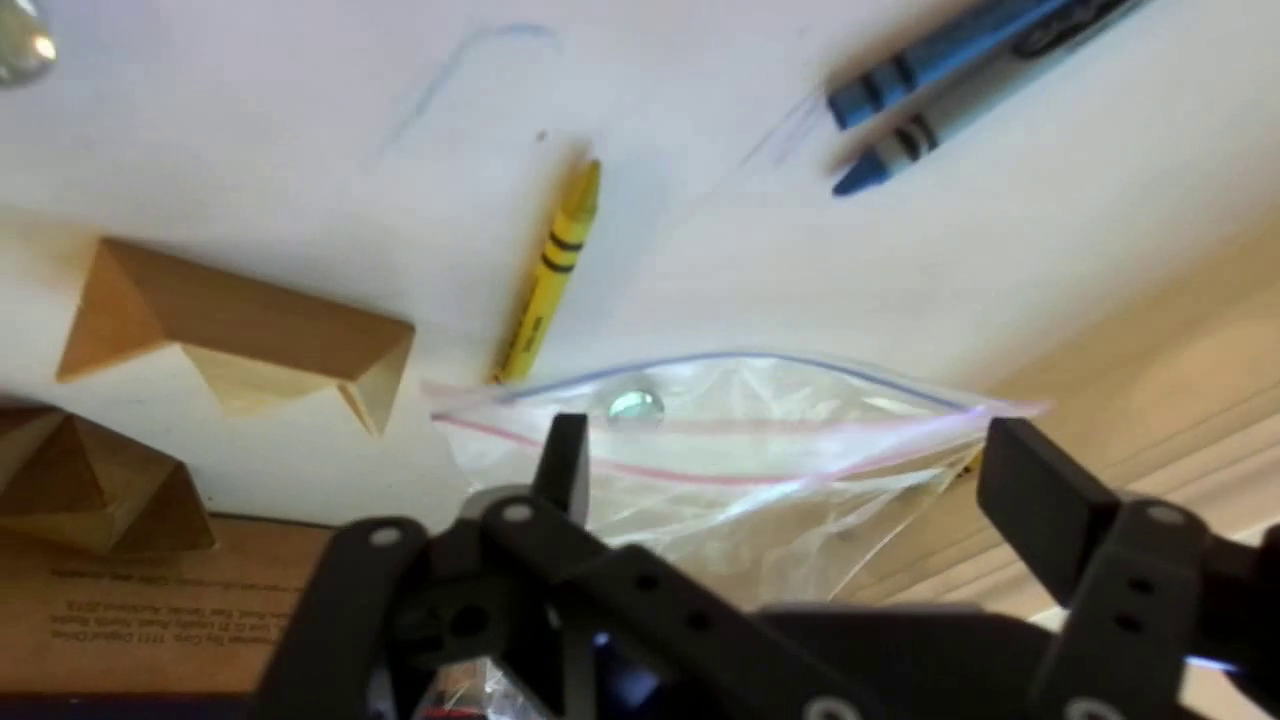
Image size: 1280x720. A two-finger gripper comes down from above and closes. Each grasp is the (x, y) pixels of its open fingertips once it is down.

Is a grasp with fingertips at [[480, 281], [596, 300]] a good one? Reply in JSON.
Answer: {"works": true}

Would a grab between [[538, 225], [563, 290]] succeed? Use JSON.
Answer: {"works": false, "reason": "too_narrow"}

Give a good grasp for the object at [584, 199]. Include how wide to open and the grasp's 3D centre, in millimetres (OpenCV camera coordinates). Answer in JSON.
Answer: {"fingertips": [[478, 278], [599, 293]], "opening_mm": 29, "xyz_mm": [-25, -18, 173]}

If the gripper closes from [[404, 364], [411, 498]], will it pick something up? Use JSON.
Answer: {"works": false, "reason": "finger_hits_object"}

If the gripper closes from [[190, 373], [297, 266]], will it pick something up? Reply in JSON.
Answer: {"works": true}

